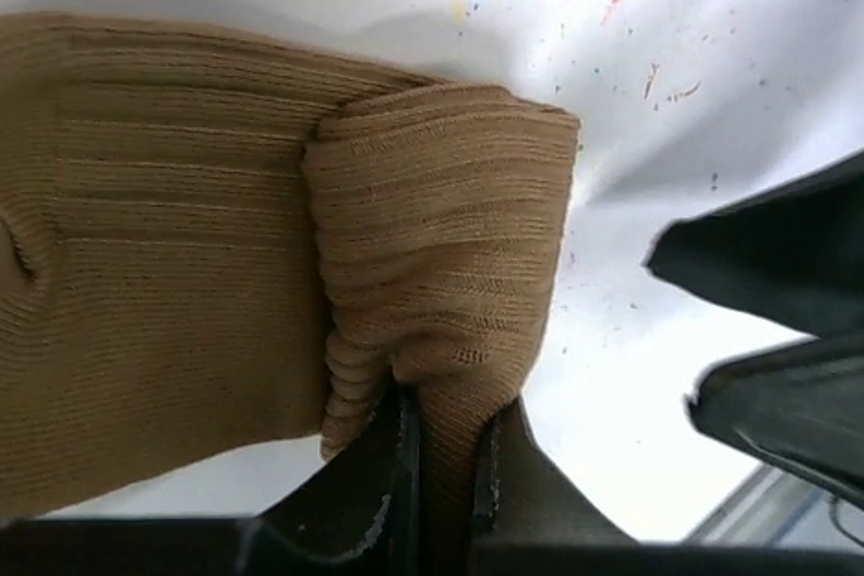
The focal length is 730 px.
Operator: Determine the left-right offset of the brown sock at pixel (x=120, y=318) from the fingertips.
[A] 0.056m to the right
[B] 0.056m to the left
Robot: B
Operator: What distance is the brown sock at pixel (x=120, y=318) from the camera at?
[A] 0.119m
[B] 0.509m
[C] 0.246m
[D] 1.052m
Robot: A
